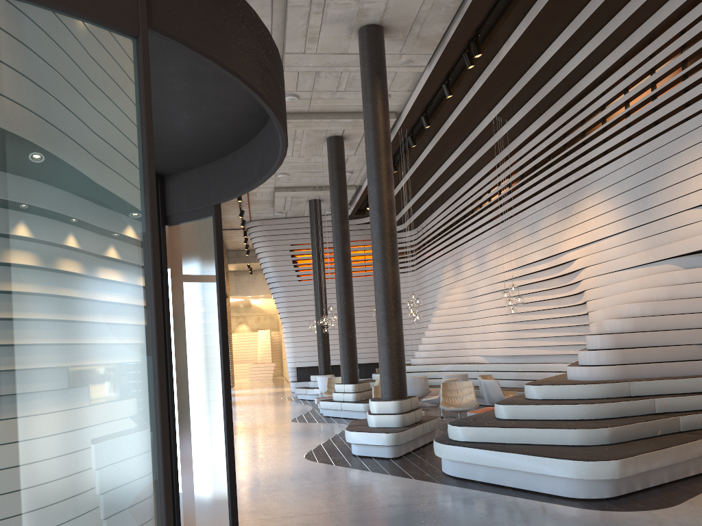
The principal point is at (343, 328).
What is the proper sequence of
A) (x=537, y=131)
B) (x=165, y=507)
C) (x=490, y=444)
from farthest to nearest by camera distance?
1. (x=537, y=131)
2. (x=490, y=444)
3. (x=165, y=507)

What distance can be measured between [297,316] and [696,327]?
15540 mm

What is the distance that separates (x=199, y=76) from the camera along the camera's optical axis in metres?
2.72

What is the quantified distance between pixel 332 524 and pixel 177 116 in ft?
11.2

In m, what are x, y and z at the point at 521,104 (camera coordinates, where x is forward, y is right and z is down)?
(10.71, 3.14, -3.97)

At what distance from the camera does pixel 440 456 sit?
21.6 ft

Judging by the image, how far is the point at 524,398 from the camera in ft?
23.7

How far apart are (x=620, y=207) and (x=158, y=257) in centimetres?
838

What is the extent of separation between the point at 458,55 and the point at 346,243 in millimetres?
4405

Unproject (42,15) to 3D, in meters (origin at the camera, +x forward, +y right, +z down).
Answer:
(1.55, -0.77, -0.81)

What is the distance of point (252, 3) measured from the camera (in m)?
8.07

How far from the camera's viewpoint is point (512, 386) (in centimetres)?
1318

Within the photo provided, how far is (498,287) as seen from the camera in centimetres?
1332

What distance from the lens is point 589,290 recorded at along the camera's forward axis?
9.55 metres

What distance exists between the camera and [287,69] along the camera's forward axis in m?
9.74

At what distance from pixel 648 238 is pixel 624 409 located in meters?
2.93

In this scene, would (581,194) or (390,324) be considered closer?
(390,324)

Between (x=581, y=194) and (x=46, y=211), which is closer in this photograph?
(x=46, y=211)

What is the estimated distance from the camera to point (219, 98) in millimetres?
2970

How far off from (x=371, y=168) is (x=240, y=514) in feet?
16.8

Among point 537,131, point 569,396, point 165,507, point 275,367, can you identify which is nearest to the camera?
point 165,507

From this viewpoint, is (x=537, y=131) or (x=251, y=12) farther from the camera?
(x=537, y=131)

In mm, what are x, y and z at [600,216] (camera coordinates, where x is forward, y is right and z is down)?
(9162, 3884, -1693)
